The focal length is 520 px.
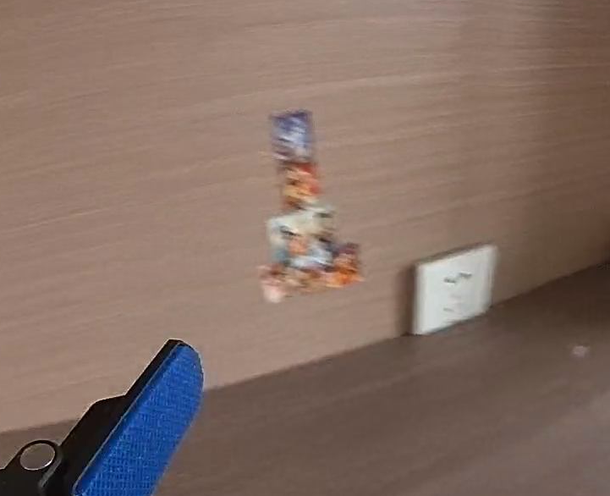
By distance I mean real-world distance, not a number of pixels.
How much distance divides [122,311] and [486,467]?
1.027 ft

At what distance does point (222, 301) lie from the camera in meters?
0.43

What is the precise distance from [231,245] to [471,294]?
251 millimetres

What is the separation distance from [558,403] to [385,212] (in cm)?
22.9

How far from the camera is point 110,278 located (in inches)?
15.31

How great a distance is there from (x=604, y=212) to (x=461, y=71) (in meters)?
0.28

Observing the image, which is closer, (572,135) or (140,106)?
(140,106)

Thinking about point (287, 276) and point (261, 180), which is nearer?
point (261, 180)

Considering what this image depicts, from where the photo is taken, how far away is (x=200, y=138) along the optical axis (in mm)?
358

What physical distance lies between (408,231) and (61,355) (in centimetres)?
32.4

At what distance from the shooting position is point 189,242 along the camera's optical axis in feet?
1.30

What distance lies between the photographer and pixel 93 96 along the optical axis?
1.050ft

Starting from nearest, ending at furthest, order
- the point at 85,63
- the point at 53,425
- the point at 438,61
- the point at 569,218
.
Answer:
1. the point at 85,63
2. the point at 438,61
3. the point at 53,425
4. the point at 569,218

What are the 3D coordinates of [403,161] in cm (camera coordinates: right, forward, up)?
(8.0, 41.7, 7.1)

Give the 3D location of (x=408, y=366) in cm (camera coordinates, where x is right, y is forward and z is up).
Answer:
(9.4, 47.3, -11.1)

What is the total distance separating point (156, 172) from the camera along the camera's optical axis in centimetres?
36.0

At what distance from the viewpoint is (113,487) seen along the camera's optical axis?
0.255ft

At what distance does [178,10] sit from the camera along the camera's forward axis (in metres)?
0.31

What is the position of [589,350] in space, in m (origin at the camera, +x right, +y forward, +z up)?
(0.277, 0.455, -0.108)

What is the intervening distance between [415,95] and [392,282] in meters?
0.17

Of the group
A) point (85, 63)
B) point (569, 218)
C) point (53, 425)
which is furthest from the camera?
point (569, 218)

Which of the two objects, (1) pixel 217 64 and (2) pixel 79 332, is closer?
(1) pixel 217 64

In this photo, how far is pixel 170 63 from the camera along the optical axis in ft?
1.07
